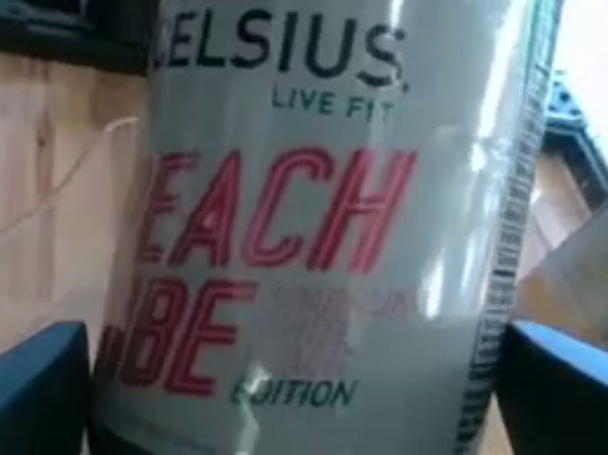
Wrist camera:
Distance from camera to the spot at <588, 289> minus distance to the spot at <346, 1>: what is it? In mm, please.
Answer: The gap is 333 mm.
In this picture, how far from the camera is the spot at <400, 123>? In mm, please.
Answer: 88 mm, roughly.
Determine whether the spot at <104, 113> is located at a distance greater than 200 mm from the camera.
Answer: yes
Say the depth of the spot at <515, 191>. In mm, please.
Answer: About 96 mm.
